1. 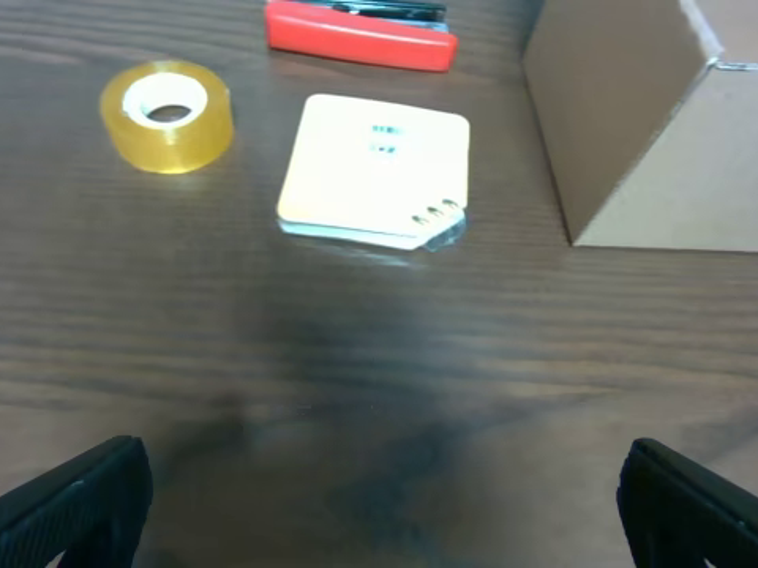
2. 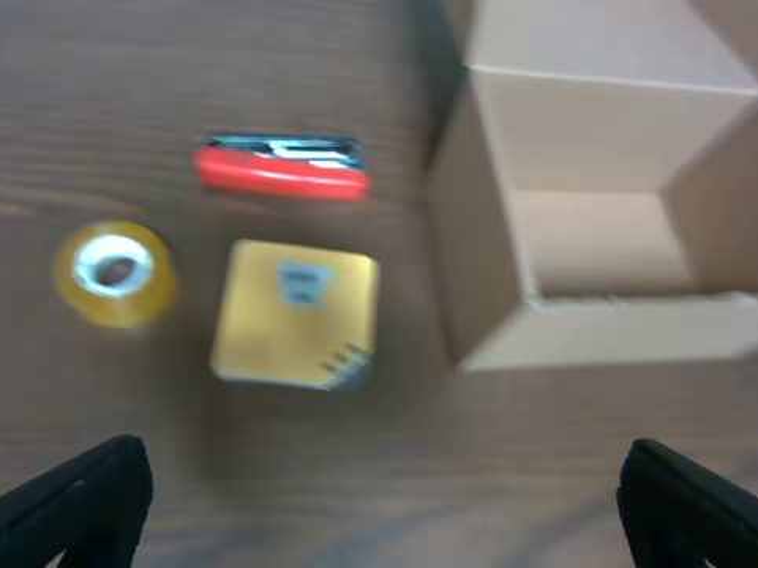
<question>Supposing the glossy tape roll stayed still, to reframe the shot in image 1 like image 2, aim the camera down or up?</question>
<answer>up</answer>
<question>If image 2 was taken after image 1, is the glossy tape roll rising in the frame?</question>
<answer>no</answer>
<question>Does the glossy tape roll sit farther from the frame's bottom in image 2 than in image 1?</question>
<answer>no</answer>
